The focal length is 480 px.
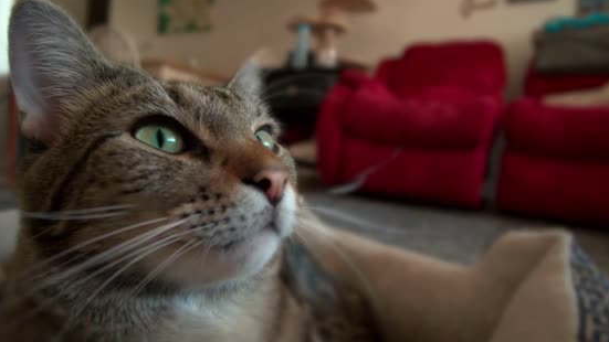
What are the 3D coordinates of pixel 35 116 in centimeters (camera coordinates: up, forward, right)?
(6, 55, -31)

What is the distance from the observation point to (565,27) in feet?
9.42

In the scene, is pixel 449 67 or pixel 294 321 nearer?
pixel 294 321

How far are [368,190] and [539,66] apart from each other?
130 cm

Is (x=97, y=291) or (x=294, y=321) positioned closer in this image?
(x=97, y=291)

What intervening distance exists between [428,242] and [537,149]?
810mm

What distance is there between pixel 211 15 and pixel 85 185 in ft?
14.2

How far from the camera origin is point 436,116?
238 centimetres

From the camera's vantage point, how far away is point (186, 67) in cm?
329

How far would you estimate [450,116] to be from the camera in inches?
92.7

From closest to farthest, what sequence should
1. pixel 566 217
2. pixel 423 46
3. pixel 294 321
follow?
1. pixel 294 321
2. pixel 566 217
3. pixel 423 46

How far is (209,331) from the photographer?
552mm

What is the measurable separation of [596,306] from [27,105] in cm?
85

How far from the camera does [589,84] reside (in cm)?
279

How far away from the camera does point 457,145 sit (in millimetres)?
2366

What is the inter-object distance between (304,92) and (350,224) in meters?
1.17

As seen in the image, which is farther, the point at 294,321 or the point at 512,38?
the point at 512,38

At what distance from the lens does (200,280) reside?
17.9 inches

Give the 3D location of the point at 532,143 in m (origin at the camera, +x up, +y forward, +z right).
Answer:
(0.12, 2.23, 1.05)

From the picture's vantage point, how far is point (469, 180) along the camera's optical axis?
2.36 meters

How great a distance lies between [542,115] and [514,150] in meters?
0.21

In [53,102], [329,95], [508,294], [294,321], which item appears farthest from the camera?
[329,95]

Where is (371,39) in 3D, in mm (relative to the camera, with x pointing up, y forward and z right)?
(1027, 3759, 524)
